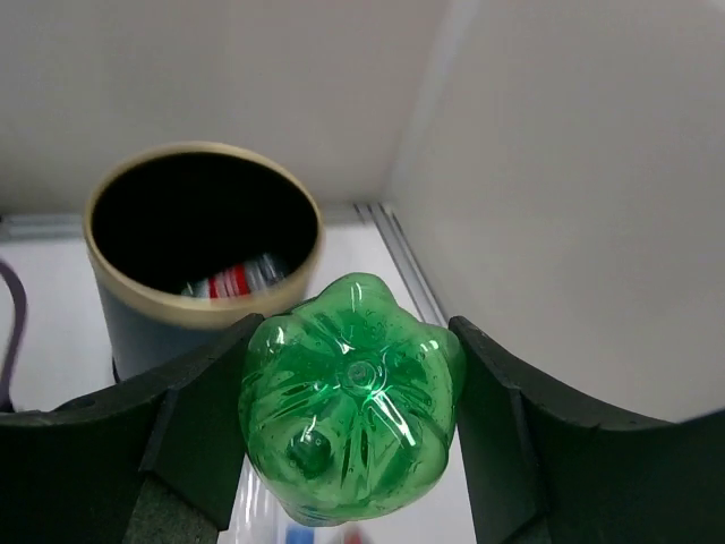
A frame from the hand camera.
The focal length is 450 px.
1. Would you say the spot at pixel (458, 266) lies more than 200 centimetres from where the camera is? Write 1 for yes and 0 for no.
0
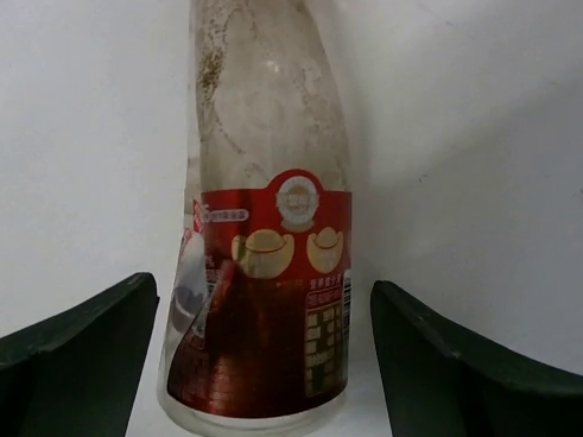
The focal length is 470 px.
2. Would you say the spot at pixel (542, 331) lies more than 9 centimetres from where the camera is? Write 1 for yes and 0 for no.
1
